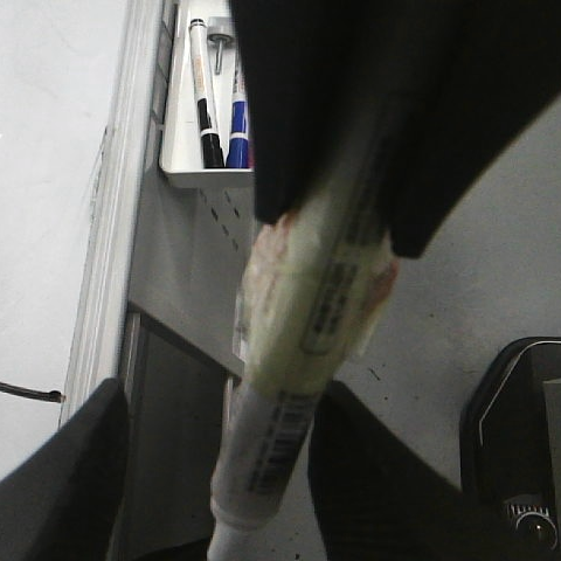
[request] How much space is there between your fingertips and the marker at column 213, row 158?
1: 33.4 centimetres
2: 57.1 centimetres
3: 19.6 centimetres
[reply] 1
